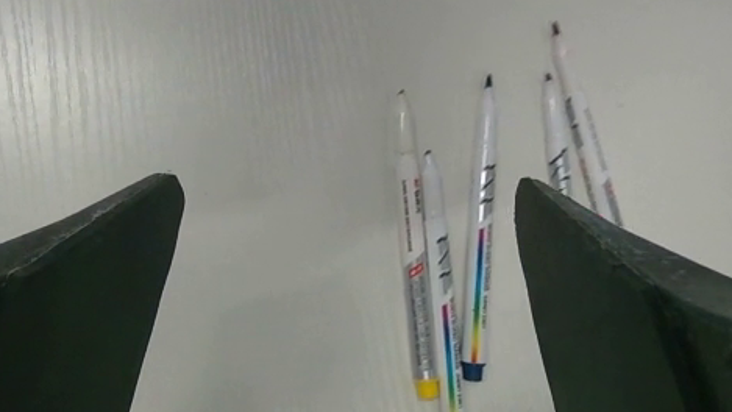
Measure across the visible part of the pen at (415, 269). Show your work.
Real span ≈ 13.1 cm
Edge pixels: (400, 91), (426, 399)
Span in pixels = √((426 − 400)² + (399 − 91)²) = 309 px
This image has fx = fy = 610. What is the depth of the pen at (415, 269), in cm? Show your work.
Distance = focal length × real span / span in pixels = 610 × 13.1 / 309 = 25.9 cm
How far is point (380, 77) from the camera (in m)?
0.276
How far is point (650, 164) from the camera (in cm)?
30.0
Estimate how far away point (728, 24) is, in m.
0.326
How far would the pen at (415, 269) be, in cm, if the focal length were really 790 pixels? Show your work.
Distance = focal length × real span / span in pixels = 790 × 13.1 / 309 = 33.5 cm
